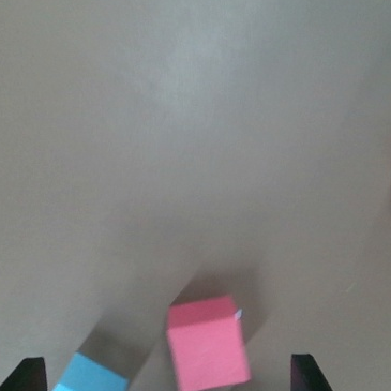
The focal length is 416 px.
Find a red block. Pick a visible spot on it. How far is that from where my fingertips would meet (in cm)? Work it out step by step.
Where the fingertips would meet: at (168, 363), depth ≈ 16.4 cm
Red block: at (208, 345), depth ≈ 34.8 cm
Forward = object depth − fingertip depth = 34.8 − 16.4 = 18.4 cm
Right of the fingertips ≈ 2.1 cm
Down from the fingertips ≈ 5.2 cm
Distance = √(forward² + right² + down²) = √(18.4² + 2.1² + 5.2²) = 19.2 cm
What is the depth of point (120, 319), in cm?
40.2
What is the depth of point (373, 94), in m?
0.387
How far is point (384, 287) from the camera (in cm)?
40.9
